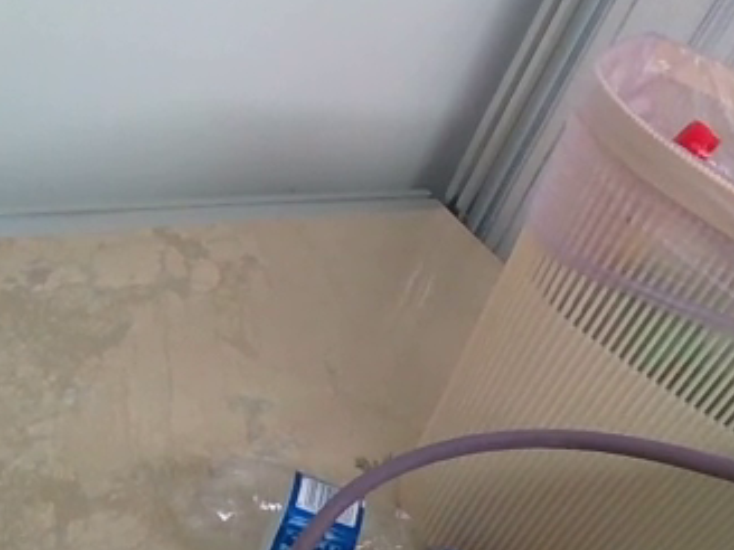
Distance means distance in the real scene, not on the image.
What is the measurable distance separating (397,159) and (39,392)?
0.551m

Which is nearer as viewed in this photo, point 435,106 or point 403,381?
point 403,381

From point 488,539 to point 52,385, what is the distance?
27.6 centimetres

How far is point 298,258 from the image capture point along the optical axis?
754 mm

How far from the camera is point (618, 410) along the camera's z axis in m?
0.422

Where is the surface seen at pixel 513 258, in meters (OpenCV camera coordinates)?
(0.079, -0.009, 0.464)

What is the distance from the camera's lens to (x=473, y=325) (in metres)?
0.775

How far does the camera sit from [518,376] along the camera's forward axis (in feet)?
1.491

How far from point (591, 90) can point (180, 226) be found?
411mm

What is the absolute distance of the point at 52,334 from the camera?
0.573 m

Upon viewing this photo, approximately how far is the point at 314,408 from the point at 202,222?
21.4 cm

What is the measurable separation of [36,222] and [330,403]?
25.2 cm

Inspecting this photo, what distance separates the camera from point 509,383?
46.0 cm

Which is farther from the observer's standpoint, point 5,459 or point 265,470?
point 265,470

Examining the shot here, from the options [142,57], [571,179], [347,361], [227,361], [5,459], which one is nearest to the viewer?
[571,179]

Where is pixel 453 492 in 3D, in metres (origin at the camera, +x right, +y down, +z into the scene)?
(0.051, 0.130, 0.508)

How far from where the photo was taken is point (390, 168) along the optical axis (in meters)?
0.998

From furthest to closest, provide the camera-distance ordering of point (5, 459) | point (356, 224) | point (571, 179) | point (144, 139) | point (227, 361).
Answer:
point (356, 224) → point (144, 139) → point (227, 361) → point (5, 459) → point (571, 179)

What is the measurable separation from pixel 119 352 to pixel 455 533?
0.809ft

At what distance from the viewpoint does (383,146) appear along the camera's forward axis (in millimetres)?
964

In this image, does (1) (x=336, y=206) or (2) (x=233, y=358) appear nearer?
(2) (x=233, y=358)

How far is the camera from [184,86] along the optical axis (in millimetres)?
768

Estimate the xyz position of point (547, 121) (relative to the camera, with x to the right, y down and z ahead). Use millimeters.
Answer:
(189, -159, 911)
